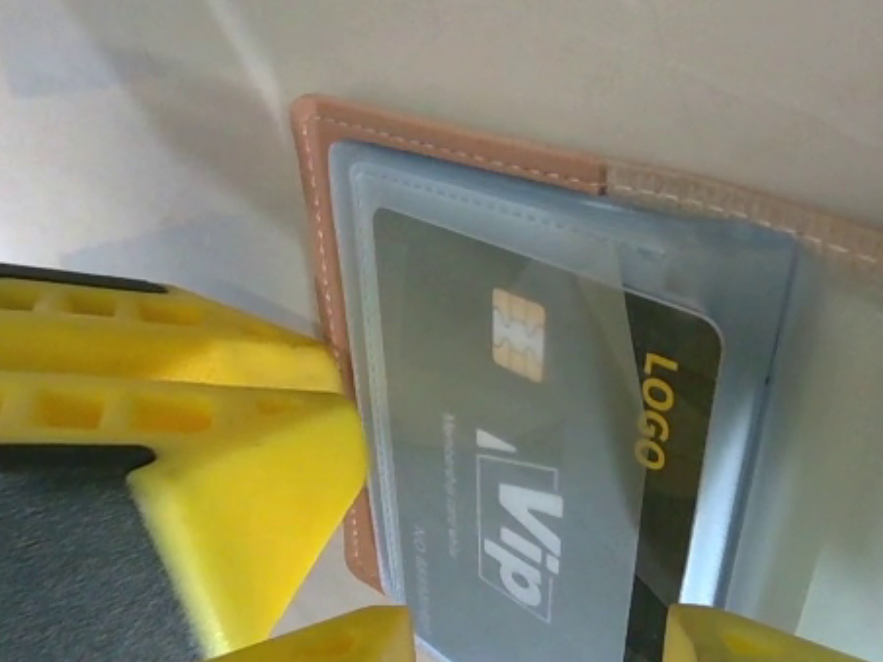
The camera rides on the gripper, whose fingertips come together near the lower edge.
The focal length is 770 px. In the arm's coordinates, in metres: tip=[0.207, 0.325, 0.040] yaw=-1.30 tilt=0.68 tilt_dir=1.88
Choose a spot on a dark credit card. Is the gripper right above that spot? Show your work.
Dark credit card: pixel (661, 487)
Going straight down, the gripper lands at: (620, 567)
Gap right in the image ≈ 0.004 m
Gap up in the image ≈ 0.015 m
Image right, in the arm's axes = (cos(yaw), sin(yaw)) = (cos(-1.30), sin(-1.30)) = (0.267, -0.964)
Image up, in the arm's axes = (-sin(yaw), cos(yaw)) = (0.964, 0.267)
Move = gap right * image right + gap up * image up = 0.004 * (0.267, -0.964) + 0.015 * (0.964, 0.267) = (0.016, 0.000) m
New position = tip + move = (0.207, 0.325) + (0.016, 0.000) = (0.223, 0.325) m
Length of the move = sqrt(0.016^2 + 0.000^2) = 0.016 m
Lined up (within 0.02 m)? 0.016 < 0.02, so yes
